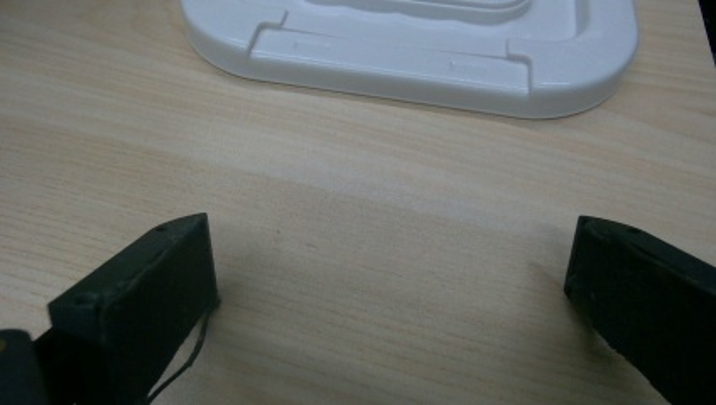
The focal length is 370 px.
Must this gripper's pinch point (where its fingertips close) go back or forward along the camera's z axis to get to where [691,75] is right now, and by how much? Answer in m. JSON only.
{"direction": "forward", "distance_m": 0.020}

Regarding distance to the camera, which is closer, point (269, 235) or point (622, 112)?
point (269, 235)

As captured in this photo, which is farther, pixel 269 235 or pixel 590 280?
pixel 269 235

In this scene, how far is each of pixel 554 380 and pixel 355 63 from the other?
4.23 inches

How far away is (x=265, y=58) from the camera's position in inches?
4.93

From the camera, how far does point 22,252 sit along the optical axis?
102 mm

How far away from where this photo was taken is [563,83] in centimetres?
11.6

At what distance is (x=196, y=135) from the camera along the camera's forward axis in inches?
4.77

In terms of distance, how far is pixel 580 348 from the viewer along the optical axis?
9.0 centimetres

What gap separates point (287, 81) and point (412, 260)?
0.078 m

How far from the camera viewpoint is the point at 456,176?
114 millimetres

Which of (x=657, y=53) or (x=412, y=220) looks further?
(x=657, y=53)

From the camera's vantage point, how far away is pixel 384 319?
0.094m

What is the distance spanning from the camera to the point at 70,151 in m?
0.119

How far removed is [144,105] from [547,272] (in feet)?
0.458

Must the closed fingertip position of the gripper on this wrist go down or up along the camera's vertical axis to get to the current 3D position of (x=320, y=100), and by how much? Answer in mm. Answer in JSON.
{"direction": "up", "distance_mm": 42}

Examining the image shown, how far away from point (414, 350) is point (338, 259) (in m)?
0.030

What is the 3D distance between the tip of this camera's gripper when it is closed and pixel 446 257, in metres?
0.021

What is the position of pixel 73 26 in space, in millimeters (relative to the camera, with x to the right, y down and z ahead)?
(-114, -71, 147)

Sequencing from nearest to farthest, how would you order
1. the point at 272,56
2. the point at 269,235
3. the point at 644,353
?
the point at 644,353
the point at 269,235
the point at 272,56

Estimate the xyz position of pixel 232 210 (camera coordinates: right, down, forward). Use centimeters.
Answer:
(-3.7, 0.2, 10.8)

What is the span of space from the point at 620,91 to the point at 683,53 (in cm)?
3.5

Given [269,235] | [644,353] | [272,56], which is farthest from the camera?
[272,56]

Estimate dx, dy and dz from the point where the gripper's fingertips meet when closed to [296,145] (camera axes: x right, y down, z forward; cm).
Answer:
(-2.9, -2.5, 0.7)

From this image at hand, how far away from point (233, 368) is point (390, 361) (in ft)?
0.125

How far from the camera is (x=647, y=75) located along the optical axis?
133mm

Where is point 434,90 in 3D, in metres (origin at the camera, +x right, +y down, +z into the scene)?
(0.026, -0.037, 0.122)
